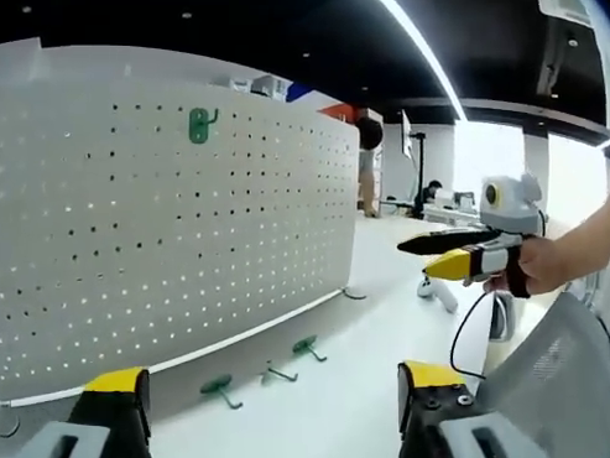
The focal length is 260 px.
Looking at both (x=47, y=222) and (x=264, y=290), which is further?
(x=264, y=290)

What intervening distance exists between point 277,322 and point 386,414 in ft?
0.839

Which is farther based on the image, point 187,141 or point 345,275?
point 345,275

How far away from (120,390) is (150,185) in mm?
238

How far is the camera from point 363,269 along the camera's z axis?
759mm

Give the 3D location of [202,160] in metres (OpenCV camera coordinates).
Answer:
(-0.122, -0.085, 0.293)

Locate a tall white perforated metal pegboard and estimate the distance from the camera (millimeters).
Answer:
(145, 243), 254 millimeters

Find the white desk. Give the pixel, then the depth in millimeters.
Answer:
(293, 453), 189 millimeters

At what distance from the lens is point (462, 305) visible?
0.537 m

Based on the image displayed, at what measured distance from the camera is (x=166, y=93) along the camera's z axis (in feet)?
0.785

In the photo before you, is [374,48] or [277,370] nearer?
[277,370]

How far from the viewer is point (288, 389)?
0.939 feet

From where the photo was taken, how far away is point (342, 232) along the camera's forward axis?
55.2 centimetres

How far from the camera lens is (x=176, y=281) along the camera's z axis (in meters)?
0.290

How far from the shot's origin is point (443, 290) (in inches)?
20.92

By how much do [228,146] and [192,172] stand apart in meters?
0.061

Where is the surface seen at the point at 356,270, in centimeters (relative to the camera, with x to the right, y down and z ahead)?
(15.2, 11.8, 74.6)

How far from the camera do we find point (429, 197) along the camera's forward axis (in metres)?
3.999

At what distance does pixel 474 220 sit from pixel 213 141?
350.5cm
